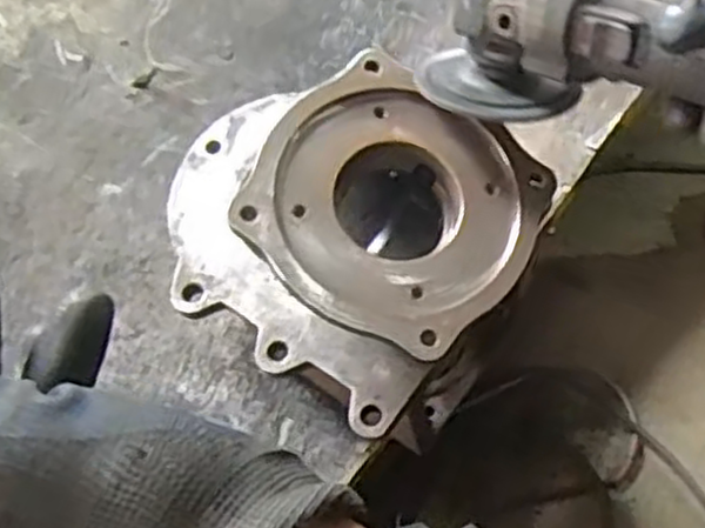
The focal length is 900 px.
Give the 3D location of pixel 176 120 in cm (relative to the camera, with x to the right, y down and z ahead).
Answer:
(-16.0, -13.2, 85.5)

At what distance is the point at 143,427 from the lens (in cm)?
24.1

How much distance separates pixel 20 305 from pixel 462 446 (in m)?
0.403

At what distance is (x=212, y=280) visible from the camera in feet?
1.964

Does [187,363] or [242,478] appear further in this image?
[187,363]

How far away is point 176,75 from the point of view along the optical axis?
2.877ft

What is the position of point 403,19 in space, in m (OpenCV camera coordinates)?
(0.050, -0.235, 0.864)

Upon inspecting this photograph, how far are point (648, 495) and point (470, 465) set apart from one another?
6.32 inches

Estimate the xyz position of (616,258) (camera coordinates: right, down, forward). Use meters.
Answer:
(0.263, -0.006, 0.870)

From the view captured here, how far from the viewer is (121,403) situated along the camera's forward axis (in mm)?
245

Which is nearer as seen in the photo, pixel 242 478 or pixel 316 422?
pixel 242 478

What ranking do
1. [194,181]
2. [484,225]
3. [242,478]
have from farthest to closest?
[194,181] > [484,225] > [242,478]

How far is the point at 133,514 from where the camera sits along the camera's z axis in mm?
230

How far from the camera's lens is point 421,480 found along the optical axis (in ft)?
2.623

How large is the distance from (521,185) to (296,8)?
1.519 ft

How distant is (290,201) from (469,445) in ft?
1.291

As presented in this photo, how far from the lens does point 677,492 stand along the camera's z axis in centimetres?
76.7

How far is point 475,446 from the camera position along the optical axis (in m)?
0.809

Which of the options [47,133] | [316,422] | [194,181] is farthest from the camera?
[47,133]

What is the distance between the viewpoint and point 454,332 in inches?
18.79

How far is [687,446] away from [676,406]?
3.9 cm

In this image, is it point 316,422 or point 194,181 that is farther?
point 316,422

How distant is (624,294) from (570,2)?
481 mm
